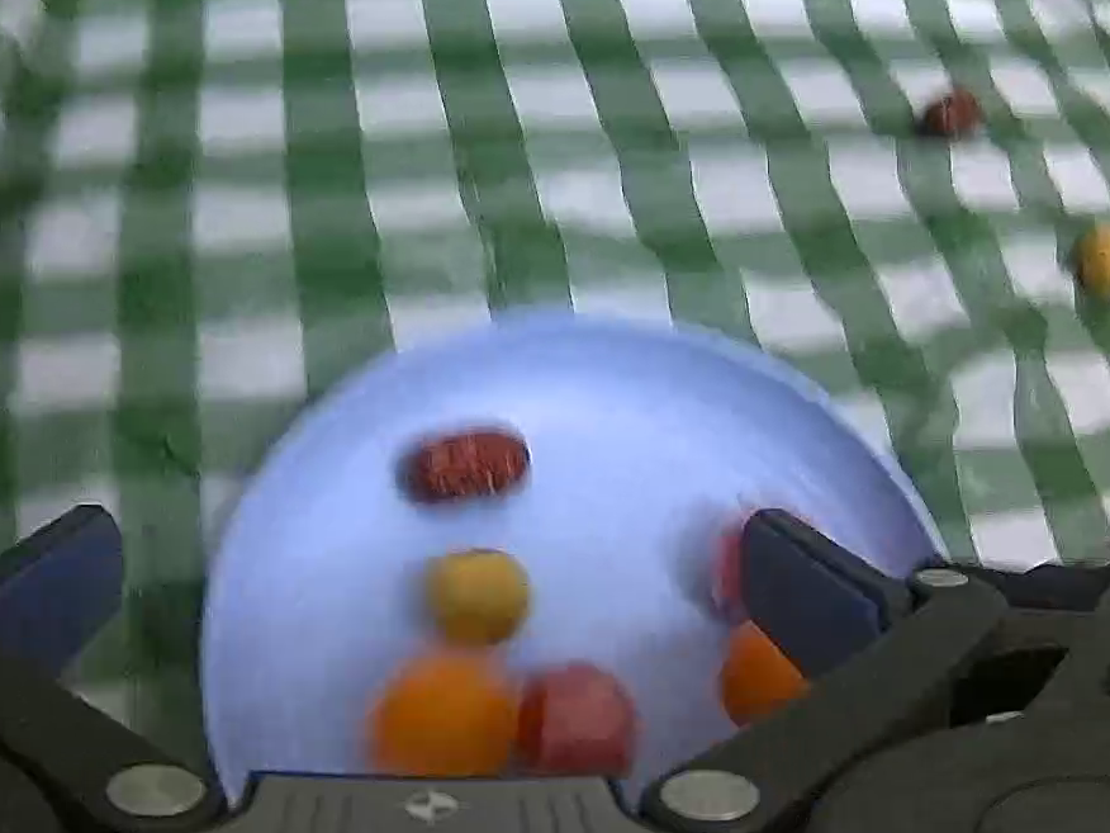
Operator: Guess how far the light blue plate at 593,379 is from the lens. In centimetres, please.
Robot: 27.3 cm
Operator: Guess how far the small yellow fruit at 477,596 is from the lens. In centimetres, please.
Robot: 22.5 cm
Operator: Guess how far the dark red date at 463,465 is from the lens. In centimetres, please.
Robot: 24.7 cm
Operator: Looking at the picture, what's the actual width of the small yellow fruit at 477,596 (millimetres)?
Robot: 27 mm
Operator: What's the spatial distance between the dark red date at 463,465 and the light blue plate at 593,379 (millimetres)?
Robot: 51 mm
